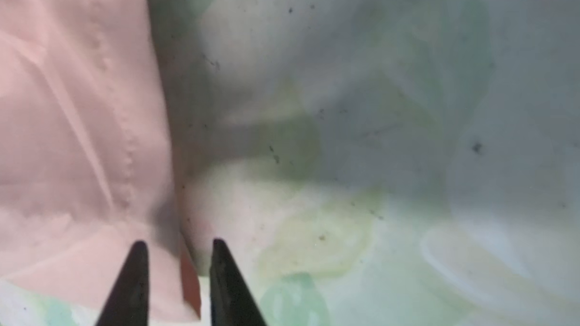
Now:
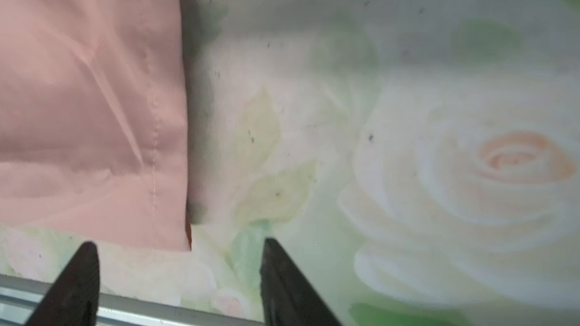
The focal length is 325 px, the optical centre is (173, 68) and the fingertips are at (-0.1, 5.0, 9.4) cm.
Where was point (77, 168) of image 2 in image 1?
[30, 211]
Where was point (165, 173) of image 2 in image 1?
[143, 218]
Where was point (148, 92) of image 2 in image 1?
[112, 99]
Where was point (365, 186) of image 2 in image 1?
[468, 225]
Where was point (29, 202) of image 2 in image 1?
out of view
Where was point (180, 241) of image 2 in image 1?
[181, 308]
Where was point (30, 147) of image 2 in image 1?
out of view
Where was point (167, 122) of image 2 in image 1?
[143, 142]
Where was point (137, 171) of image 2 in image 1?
[106, 217]
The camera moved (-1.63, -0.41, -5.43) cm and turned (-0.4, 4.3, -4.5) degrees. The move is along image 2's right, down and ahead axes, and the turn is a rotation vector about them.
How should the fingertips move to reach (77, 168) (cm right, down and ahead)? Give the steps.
Same point in image 1: (30, 211)
Lens distortion: small
Without the rotation = (30, 211) rotated by (0.4, -4.3, 4.5) degrees = (-11, 201)
Parallax in x = -11 − 77 = -88 px
Pixels from centre = -11 − 173 = -184 px
Depth = (focal length × move right − pixels from centre × move ahead) / parallax = (325 × (-1.63) − (-184) × (-5.43)) / (-88) = (-529.75 − 999.12) / (-88) = -1528.87 / (-88) = 17.4 cm
Right of the camera ≈ -5.1 cm
Down from the camera ≈ 5.0 cm
Offset = (right, down, depth) − fingertips = (-5.1, 5.0, 17.4) − (-0.1, 5.0, 9.4) = (-5.0, 0.0, 8.0) cm
If I closed now, would that point be between the fingertips? no
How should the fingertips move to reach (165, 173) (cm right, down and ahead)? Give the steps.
Same point in image 1: (143, 218)
Lens distortion: small
Without the rotation = (143, 218) rotated by (0.4, -4.3, 4.5) degrees = (107, 213)
Parallax in x = 107 − 165 = -58 px
Pixels from centre = 107 − 173 = -66 px
Depth = (focal length × move right − pixels from centre × move ahead) / parallax = (325 × (-1.63) − (-66) × (-5.43)) / (-58) = (-529.75 − 358.38) / (-58) = -888.13 / (-58) = 15.3 cm
Right of the camera ≈ -0.4 cm
Down from the camera ≈ 4.6 cm
Offset = (right, down, depth) − fingertips = (-0.4, 4.6, 15.3) − (-0.1, 5.0, 9.4) = (-0.3, -0.4, 5.9) cm
If I closed now, would that point be between the fingertips? no
